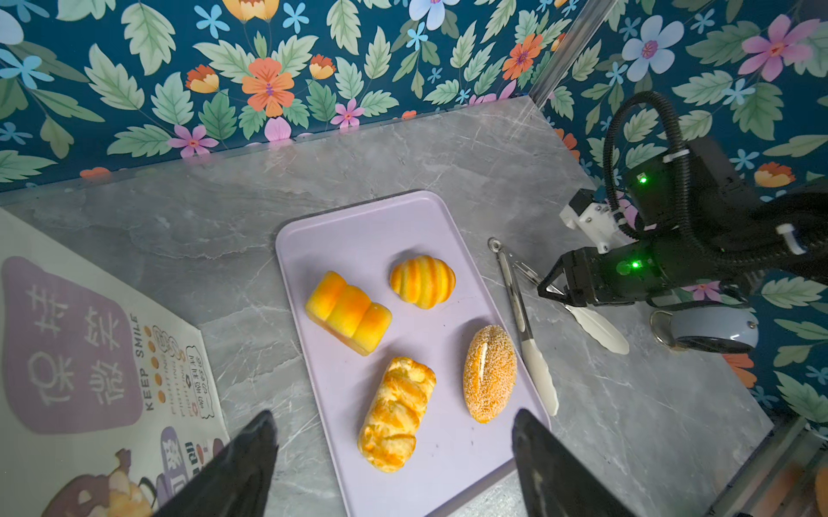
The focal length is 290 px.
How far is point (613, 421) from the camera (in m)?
0.41
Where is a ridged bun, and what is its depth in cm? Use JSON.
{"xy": [423, 281], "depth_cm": 38.4}
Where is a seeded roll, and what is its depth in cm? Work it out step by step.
Pixel: (490, 374)
Edges: (464, 371), (516, 377)
Span in the image = √((516 - 464)² + (377 - 371)²) = 52 px
Actual span ≈ 6.4 cm
Distance from the camera = focal length · actual span / span in the image = 290 · 6.4 / 52 = 35.7 cm
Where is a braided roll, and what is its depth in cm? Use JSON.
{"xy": [397, 414], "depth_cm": 31.1}
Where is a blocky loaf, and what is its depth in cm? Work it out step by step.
Pixel: (348, 313)
Edges: (315, 289), (381, 337)
Span in the image = √((381 - 315)² + (337 - 289)²) = 82 px
Actual span ≈ 8.8 cm
Distance from the camera = focal length · actual span / span in the image = 290 · 8.8 / 82 = 31.1 cm
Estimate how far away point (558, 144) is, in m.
0.63
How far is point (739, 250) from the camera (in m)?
0.24
